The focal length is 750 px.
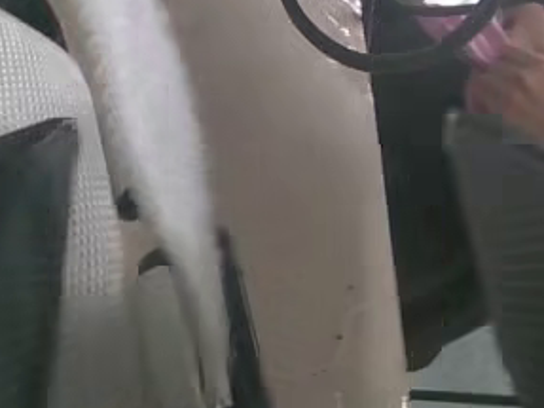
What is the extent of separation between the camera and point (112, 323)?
0.327 feet

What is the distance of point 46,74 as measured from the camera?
11.7 centimetres

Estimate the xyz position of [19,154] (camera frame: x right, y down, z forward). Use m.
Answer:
(-0.030, -0.006, 0.086)

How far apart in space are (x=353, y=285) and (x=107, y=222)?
170mm

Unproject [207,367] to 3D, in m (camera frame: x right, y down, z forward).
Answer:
(-0.008, 0.020, 0.095)

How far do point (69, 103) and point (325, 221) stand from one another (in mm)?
171

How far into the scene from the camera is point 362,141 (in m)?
0.325

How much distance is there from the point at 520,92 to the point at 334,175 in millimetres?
580

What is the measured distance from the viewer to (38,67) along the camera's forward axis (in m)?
0.117

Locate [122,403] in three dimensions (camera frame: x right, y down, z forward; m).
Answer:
(-0.019, 0.024, 0.094)

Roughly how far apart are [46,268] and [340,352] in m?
0.175

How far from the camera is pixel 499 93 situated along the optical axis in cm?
82.1

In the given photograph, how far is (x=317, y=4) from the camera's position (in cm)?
35.6

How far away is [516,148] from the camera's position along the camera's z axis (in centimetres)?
8.7

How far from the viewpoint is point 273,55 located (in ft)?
1.030

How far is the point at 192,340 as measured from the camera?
0.098 m

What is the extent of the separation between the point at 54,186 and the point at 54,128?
0.046 ft
